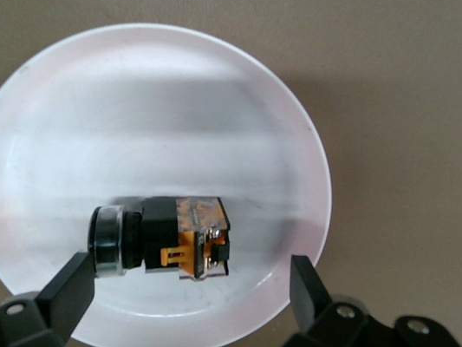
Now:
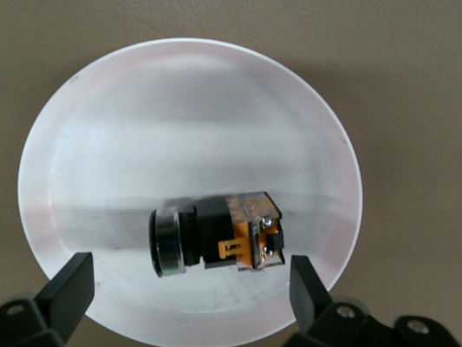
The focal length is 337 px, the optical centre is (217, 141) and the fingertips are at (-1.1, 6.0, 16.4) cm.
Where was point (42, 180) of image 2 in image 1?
out of view
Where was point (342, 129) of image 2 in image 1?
[315, 132]
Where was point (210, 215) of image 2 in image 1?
[156, 219]
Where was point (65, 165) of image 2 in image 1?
[21, 162]
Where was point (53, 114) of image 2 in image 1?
[4, 107]
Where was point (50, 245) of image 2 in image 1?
[6, 248]
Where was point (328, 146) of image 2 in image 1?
[297, 146]
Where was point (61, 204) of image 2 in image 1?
[19, 204]
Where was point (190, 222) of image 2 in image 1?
[134, 225]
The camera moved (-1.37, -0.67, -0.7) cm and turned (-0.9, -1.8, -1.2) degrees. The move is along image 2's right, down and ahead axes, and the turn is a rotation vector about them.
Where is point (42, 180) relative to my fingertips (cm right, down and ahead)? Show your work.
Match in image 1: out of view, so can't triangulate
Depth ≈ 18.3 cm
Right of the camera = (x - centre x) * depth / focal length = (42 - 217) * 18.3 / 337 = -9.5 cm
Down from the camera = (y - centre y) * depth / focal length = (180 - 141) * 18.3 / 337 = 2.1 cm
From the fingertips = (right, down, depth) - fingertips = (-9.5, 2.1, 18.3) - (-1.1, 6.0, 16.4) = (-8.4, -3.9, 1.9) cm
Between the fingers? no
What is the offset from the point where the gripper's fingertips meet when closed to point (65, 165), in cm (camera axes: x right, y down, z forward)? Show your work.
Match in image 1: (21, 162)
Lens distortion: small
Without the rotation = (21, 162) rotated by (0.9, 1.8, 1.2) degrees = (35, 152)
Disparity in x = 35 - 65 = -30 px
Pixels from centre = 35 - 217 = -182 px
Depth = (focal length * move right - pixels from centre * move ahead) / disparity = (337 * (-1.37) - (-182) * (-0.7)) / (-30) = (-461.69 - 127.4) / (-30) = -589.09 / (-30) = 19.6 cm
Right of the camera = (x - centre x) * depth / focal length = (65 - 217) * 19.6 / 337 = -8.8 cm
Down from the camera = (y - centre y) * depth / focal length = (165 - 141) * 19.6 / 337 = 1.4 cm
From the fingertips = (right, down, depth) - fingertips = (-8.8, 1.4, 19.6) - (-1.1, 6.0, 16.4) = (-7.7, -4.6, 3.2) cm
Between the fingers? no
